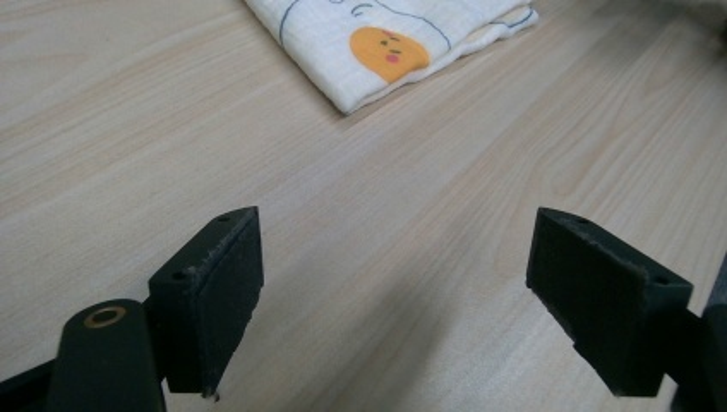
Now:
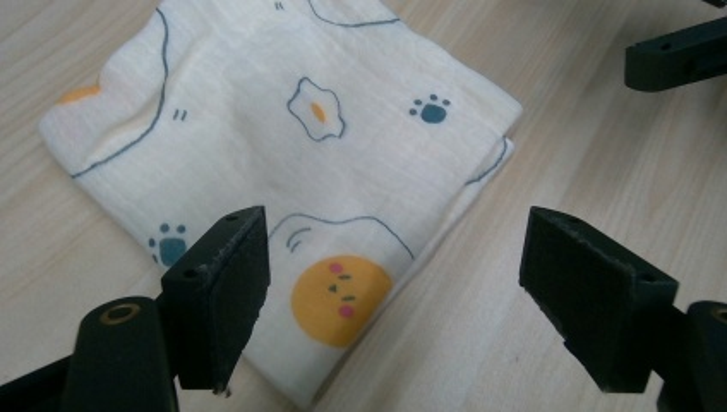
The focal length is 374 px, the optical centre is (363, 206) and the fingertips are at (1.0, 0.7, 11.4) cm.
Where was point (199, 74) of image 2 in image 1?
out of view
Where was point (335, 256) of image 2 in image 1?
[387, 30]
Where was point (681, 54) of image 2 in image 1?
out of view
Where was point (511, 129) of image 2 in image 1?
[537, 4]
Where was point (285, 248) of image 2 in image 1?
[350, 13]
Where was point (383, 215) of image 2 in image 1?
[430, 16]
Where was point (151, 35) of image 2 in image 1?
out of view
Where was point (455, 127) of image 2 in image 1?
out of view
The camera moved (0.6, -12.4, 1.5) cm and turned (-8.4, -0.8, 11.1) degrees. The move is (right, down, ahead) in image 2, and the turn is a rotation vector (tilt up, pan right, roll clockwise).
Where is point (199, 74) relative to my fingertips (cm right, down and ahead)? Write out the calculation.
Match in image 1: out of view, so can't triangulate
Depth ≈ 15.6 cm
Right of the camera = (x − centre x) × depth ÷ focal length = (199 − 363) × 15.6 ÷ 374 = -6.8 cm
Down from the camera = (y − centre y) × depth ÷ focal length = (74 − 206) × 15.6 ÷ 374 = -5.5 cm
From the fingertips = (right, down, depth) − fingertips = (-6.8, -5.5, 15.6) − (1.0, 0.7, 11.4) = (-7.8, -6.2, 4.2) cm
Between the fingers? no
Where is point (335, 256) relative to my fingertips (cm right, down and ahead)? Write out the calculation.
Match in image 1: (387, 30)
Lens distortion: small
Without the rotation = (387, 30) rotated by (8.4, 0.8, -11.1) degrees = (352, -44)
Disparity in y = -44 − 256 = -300 px
Pixels from centre = -44 − 206 = -250 px
Depth = (focal length × move down − pixels from centre × move ahead) ÷ disparity = (374 × (-12.4) − (-250) × 1.5) ÷ (-300) = (-4637.6 − (-375)) ÷ (-300) = -4262.6 ÷ (-300) = 14.2 cm
Right of the camera = (x − centre x) × depth ÷ focal length = (335 − 363) × 14.2 ÷ 374 = -1.1 cm
Down from the camera = (y − centre y) × depth ÷ focal length = (256 − 206) × 14.2 ÷ 374 = 1.9 cm
From the fingertips = (right, down, depth) − fingertips = (-1.1, 1.9, 14.2) − (1.0, 0.7, 11.4) = (-2.1, 1.2, 2.8) cm
Between the fingers? no
